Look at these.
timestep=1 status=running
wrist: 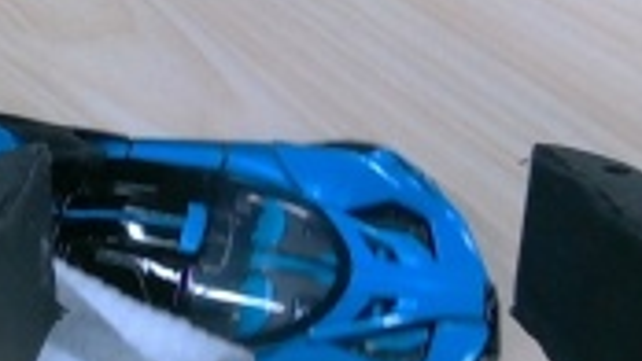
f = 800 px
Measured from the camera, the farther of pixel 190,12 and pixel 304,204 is pixel 190,12.
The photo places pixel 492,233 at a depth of 20.2cm.
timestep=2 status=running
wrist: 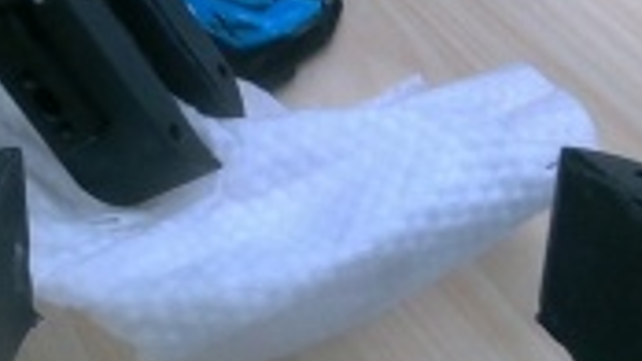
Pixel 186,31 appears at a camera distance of 14.5cm.
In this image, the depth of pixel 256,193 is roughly 13.6cm.
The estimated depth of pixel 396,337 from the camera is 17.2cm.
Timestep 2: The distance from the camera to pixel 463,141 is 13.3cm.
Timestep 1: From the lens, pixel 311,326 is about 16.3cm away.
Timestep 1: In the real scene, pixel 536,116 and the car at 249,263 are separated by 9.6cm, point to point.
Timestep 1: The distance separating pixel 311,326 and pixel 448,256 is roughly 3.5cm.
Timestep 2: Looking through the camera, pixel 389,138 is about 13.6cm away.
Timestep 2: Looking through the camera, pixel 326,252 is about 13.0cm away.
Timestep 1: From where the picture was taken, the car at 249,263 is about 17.0cm away.
